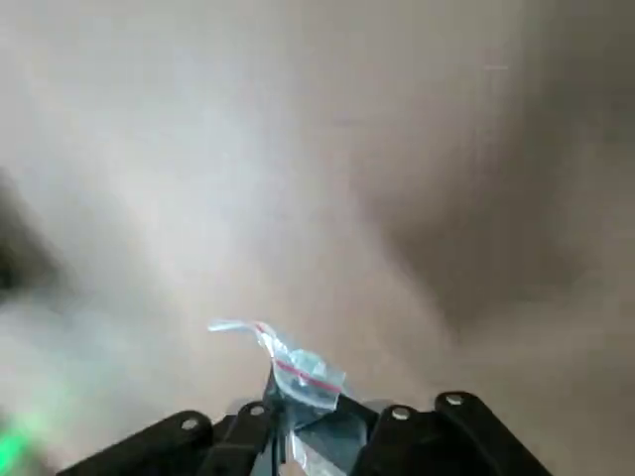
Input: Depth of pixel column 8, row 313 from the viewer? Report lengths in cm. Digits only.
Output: 38.9
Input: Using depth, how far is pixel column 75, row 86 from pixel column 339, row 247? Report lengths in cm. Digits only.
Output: 17.9
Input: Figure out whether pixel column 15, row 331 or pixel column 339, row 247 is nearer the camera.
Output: pixel column 339, row 247
